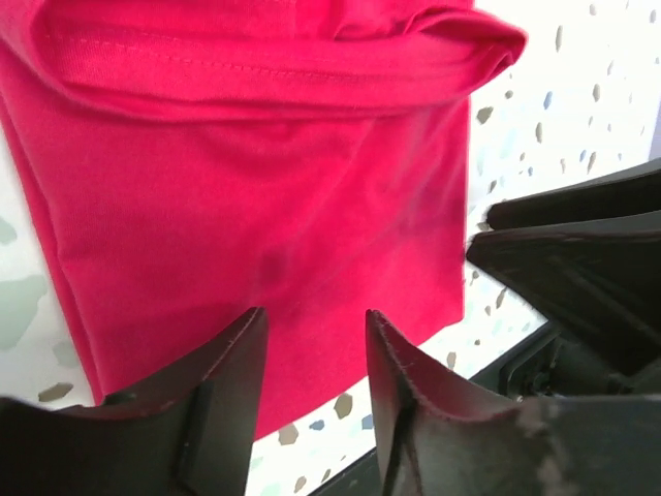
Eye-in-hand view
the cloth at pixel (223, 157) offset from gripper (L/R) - Left by 1.4 inches.
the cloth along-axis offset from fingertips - 1.9 inches.
